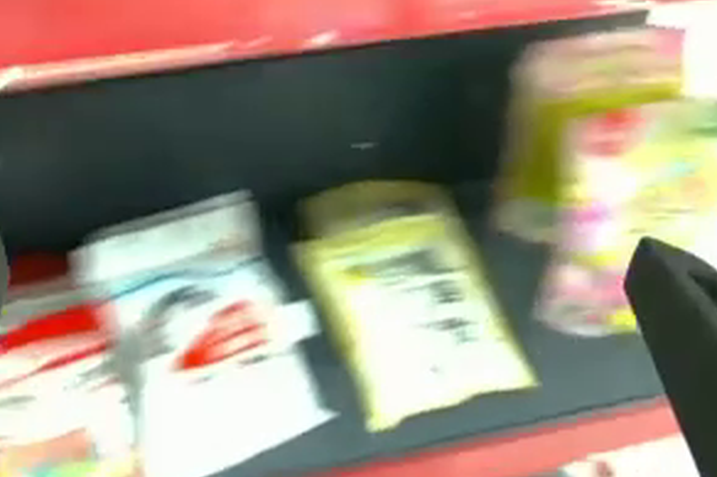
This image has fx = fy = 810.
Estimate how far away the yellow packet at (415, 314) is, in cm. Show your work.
Physical size ≈ 13.6 cm
Endpoints: (342, 346), (484, 285)
Size in the image = √((484 - 342)² + (346 - 285)²) = 155 px
Depth = focal length · physical size / size in the image = 810 · 13.6 / 155 = 71.1 cm
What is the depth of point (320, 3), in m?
0.298
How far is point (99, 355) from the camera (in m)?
0.604
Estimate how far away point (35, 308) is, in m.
0.660
